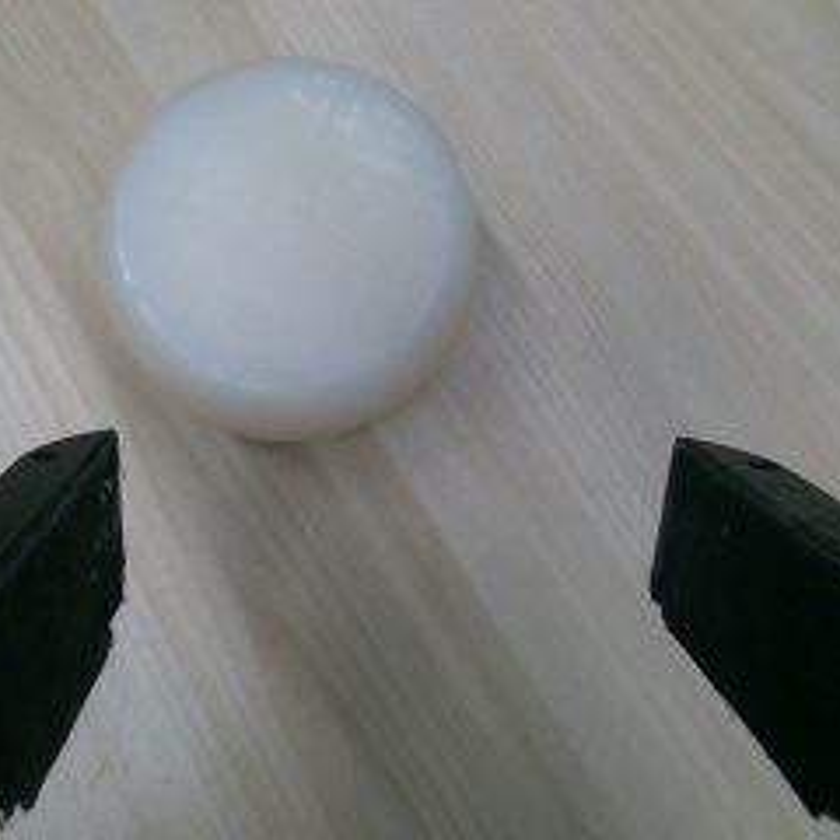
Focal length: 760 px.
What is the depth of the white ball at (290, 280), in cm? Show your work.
True span: about 6.6 cm
Opposite edges: (290, 61), (290, 439)
Apparent span = 439 - 61 = 378 px
Depth = focal length * true span / apparent span = 760 * 6.6 / 378 = 13.3 cm
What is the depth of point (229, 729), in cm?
14.8
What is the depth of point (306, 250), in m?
0.125
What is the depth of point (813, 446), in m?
0.157
